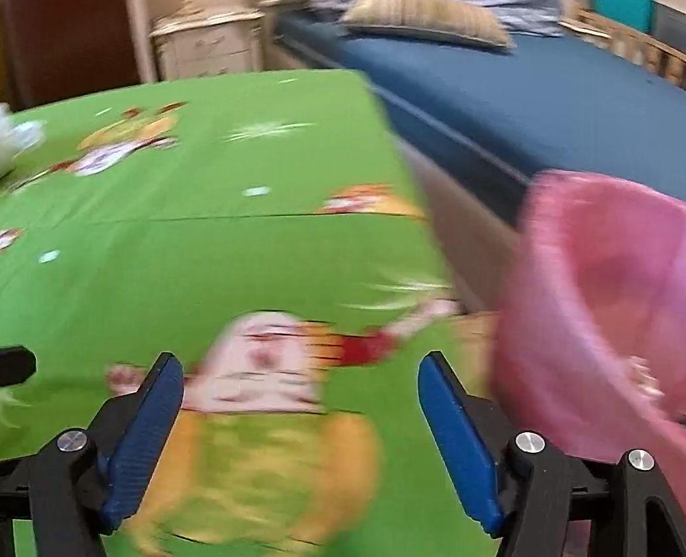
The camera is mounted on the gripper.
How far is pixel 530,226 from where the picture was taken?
About 196 mm.
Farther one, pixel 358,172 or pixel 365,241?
Pixel 358,172.
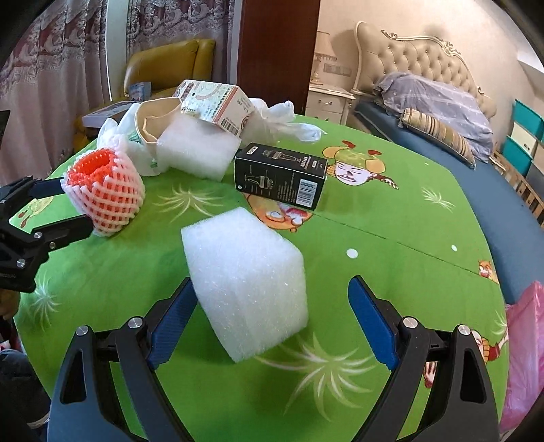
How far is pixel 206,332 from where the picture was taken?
About 114 mm.
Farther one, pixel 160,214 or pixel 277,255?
Pixel 160,214.
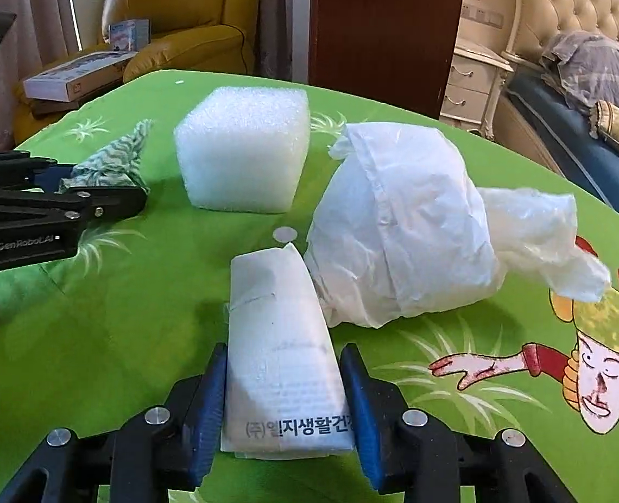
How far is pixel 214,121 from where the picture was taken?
About 156 mm.
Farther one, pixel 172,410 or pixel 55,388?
Pixel 55,388.
